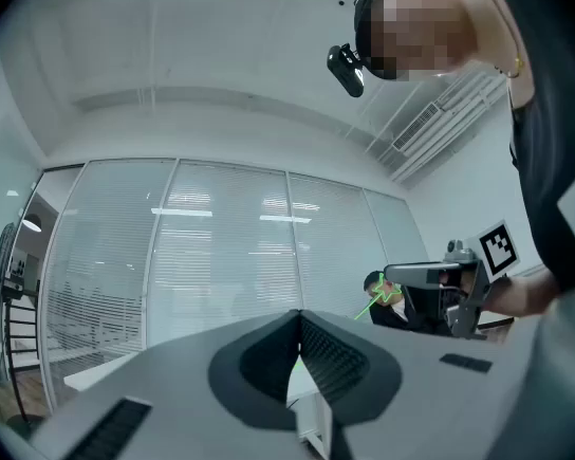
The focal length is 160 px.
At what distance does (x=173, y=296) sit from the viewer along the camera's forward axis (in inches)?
34.55

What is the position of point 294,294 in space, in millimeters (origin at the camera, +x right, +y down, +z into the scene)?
(48, 480, 1135)

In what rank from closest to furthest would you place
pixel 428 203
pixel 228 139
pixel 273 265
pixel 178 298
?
pixel 178 298, pixel 273 265, pixel 228 139, pixel 428 203

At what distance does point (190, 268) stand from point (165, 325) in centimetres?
40.9

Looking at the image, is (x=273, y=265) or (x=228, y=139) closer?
(x=273, y=265)

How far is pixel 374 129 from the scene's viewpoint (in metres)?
2.23

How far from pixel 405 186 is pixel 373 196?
128.3 cm

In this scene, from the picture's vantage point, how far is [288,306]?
3.548 ft

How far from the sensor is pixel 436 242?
1.94m

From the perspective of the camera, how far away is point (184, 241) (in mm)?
1046

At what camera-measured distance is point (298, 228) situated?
4.576 ft

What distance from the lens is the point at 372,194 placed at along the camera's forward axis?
205.1cm

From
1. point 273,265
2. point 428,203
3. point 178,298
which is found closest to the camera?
point 178,298

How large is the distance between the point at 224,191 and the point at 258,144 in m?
0.80

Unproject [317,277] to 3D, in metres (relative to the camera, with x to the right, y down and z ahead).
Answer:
(0.242, 0.387, 1.245)

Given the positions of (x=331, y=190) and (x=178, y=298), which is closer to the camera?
(x=178, y=298)

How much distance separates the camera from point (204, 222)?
115.8 centimetres

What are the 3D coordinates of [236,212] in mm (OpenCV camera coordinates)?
(-422, -148, 1282)

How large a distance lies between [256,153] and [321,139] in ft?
3.97

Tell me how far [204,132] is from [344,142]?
2164 mm

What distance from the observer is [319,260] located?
1.32m

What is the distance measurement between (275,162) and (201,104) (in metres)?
1.50

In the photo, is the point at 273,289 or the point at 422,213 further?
the point at 422,213
